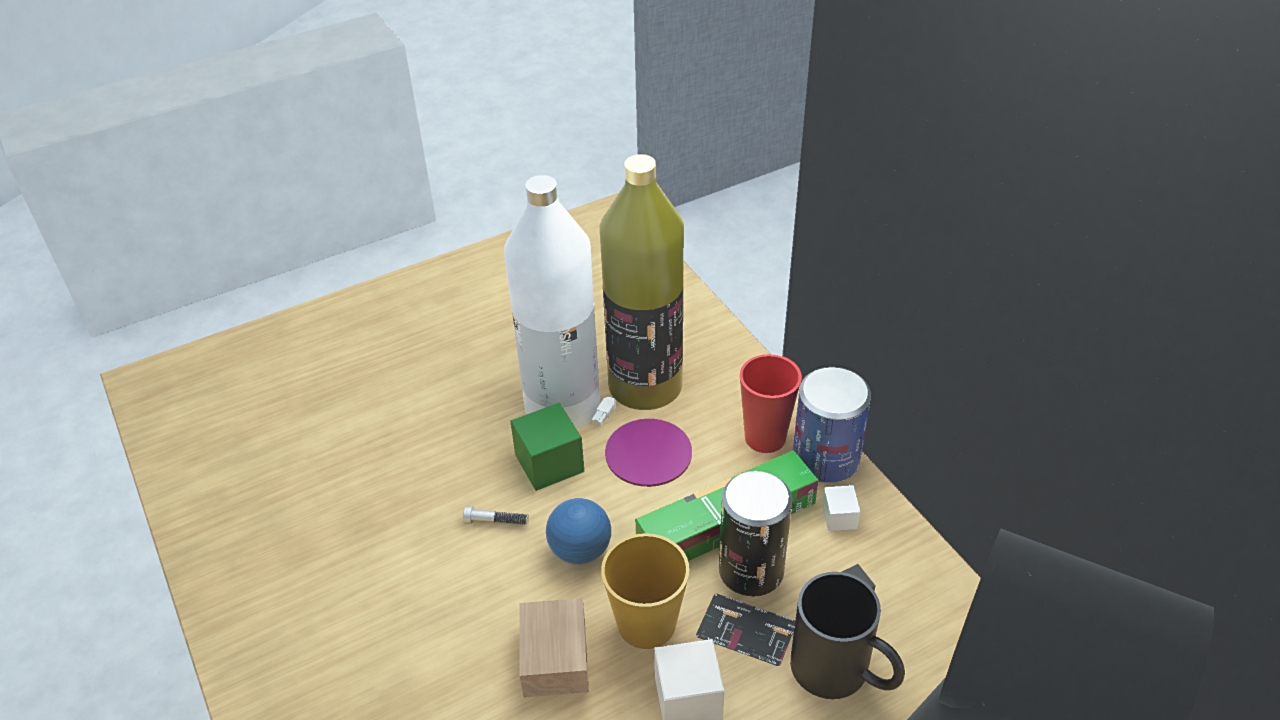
From where the picture was taken, the bottle at pixel 643,291 is about 4.0 feet away.
From the look of it, the plug at pixel 604,411 is 4.3 feet from the camera.
The range from the camera to the block at pixel 553,647 is 3.5 feet.
The distance of the plug at pixel 604,411 from the bottle at pixel 643,291 is about 0.6 feet.
The depth gap between the point at 667,513 and the farther point at 767,340 is 5.1 feet.
